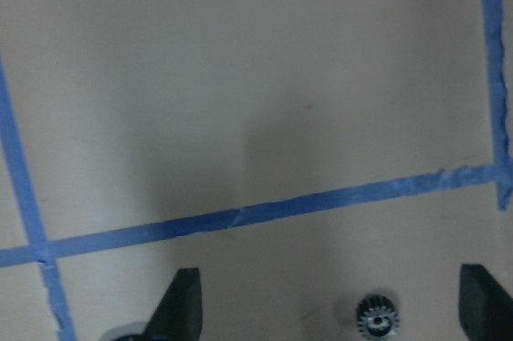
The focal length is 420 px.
1. How far does the hand have to reach forward to get level with the small black toothed bearing gear?
5.8 cm
2. pointing line of jaws within 3 cm of the small black toothed bearing gear
Reply YES or NO.
NO
